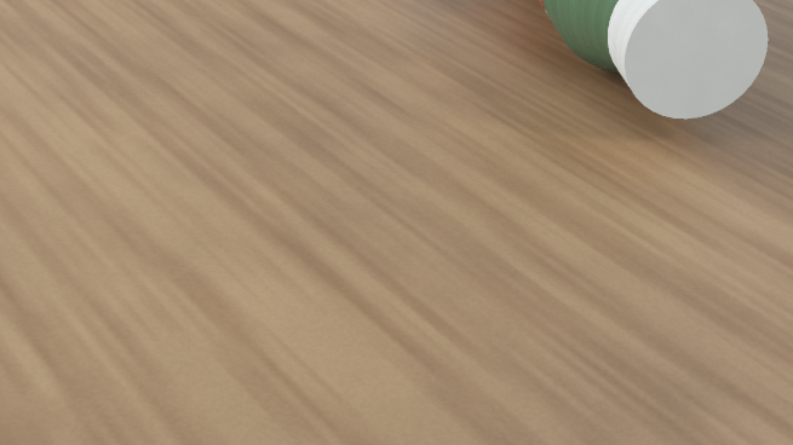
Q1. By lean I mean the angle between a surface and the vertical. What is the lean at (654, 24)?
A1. 0 degrees.

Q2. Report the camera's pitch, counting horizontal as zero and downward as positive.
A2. 31 degrees.

